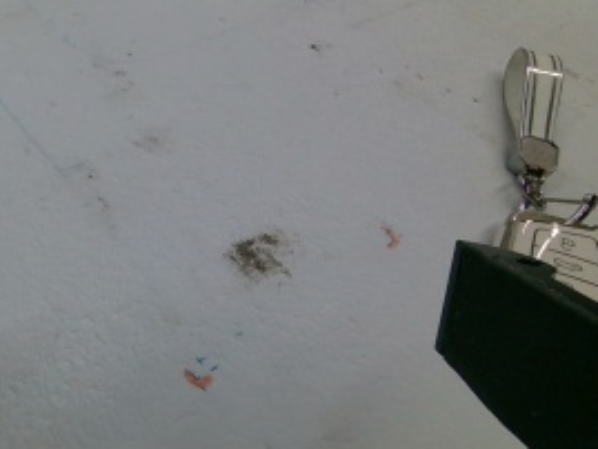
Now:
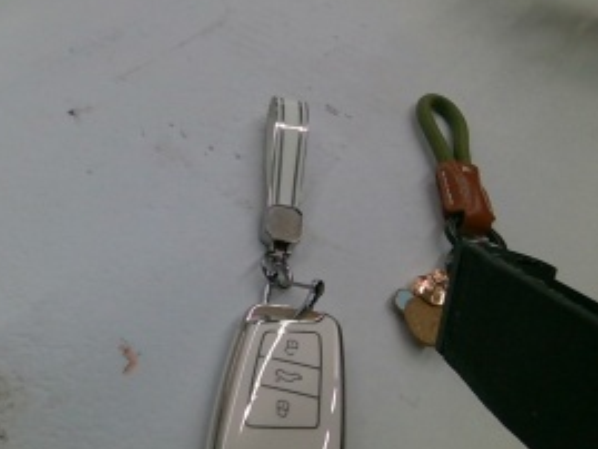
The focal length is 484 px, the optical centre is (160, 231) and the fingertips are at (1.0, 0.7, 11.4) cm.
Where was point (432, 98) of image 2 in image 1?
out of view
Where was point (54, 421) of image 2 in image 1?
[330, 270]
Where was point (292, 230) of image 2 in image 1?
[547, 160]
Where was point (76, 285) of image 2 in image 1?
[336, 175]
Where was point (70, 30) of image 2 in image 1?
out of view
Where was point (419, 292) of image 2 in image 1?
out of view
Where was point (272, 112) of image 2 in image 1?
[516, 63]
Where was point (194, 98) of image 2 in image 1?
[427, 49]
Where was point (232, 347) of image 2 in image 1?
[500, 238]
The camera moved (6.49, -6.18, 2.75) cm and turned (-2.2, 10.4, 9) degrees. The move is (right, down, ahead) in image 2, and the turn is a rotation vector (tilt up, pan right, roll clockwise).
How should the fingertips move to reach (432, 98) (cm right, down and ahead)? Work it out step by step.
Same point in image 1: out of view, so can't triangulate
Depth ≈ 27.8 cm
Right of the camera ≈ 15.8 cm
Down from the camera ≈ -7.7 cm
From the fingertips = (right, down, depth) - fingertips = (15.8, -7.7, 27.8) - (1.0, 0.7, 11.4) = (14.8, -8.4, 16.4) cm
Between the fingers? no
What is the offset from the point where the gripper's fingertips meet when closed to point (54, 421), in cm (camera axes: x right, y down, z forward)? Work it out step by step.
Same point in image 1: (330, 270)
Lens distortion: small
Corrected for the turn = (330, 270) rotated by (2.2, -10.4, -9) degrees = (239, 231)
Disparity in y = 231 - 421 = -190 px
Pixels from centre = 231 - 231 = 0 px
Depth = (focal length · move down - pixels from centre · move ahead) / disparity = (484 · (-6.18) - 0 · 2.75) / (-190) = (-2991.12 - 0) / (-190) = -2991.12 / (-190) = 15.7 cm
Right of the camera = (x - centre x) · depth / focal length = (54 - 160) · 15.7 / 484 = -3.4 cm
Down from the camera = (y - centre y) · depth / focal length = (421 - 231) · 15.7 / 484 = 6.2 cm
From the fingertips = (right, down, depth) - fingertips = (-3.4, 6.2, 15.7) - (1.0, 0.7, 11.4) = (-4.4, 5.5, 4.3) cm
Between the fingers? no
